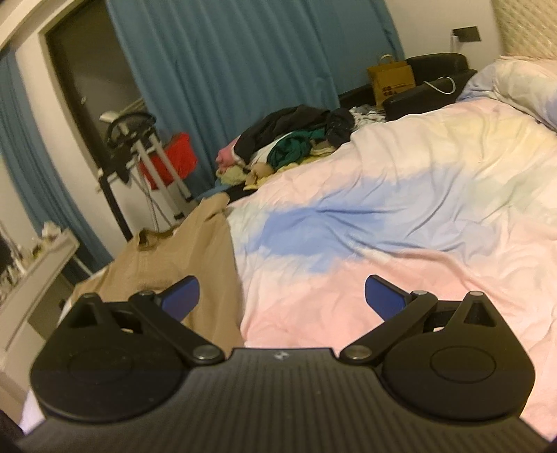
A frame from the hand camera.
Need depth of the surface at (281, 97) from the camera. 1479 mm.
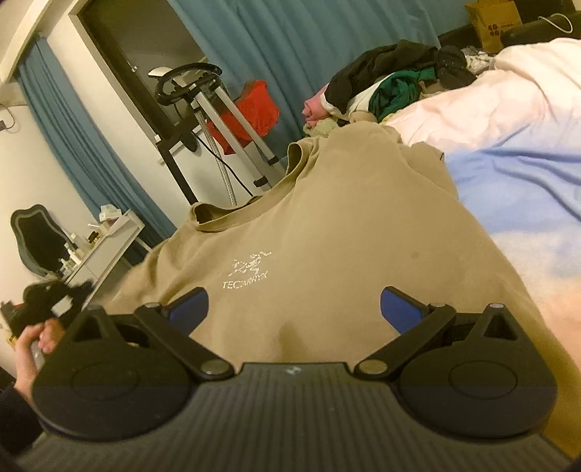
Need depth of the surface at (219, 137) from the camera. 962 mm.
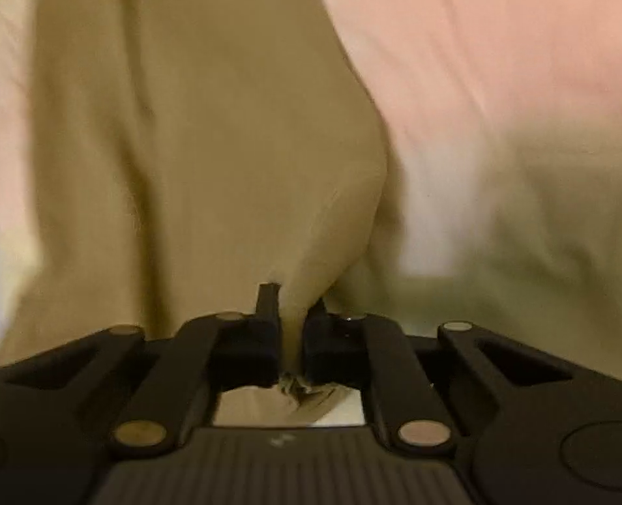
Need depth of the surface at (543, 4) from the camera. 159 mm.
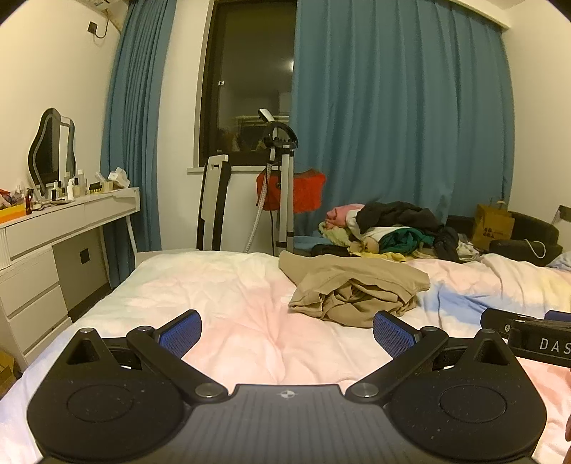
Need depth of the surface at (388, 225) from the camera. 1252 mm.
